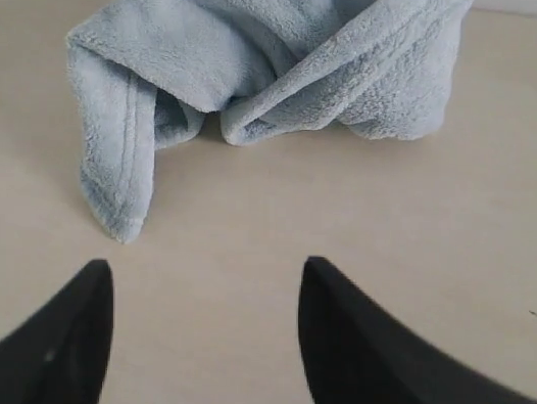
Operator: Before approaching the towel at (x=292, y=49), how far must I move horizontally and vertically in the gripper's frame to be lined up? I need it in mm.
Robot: Right: 56 mm; up: 27 mm
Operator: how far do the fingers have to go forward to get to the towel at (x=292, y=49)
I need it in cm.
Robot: 21.7 cm
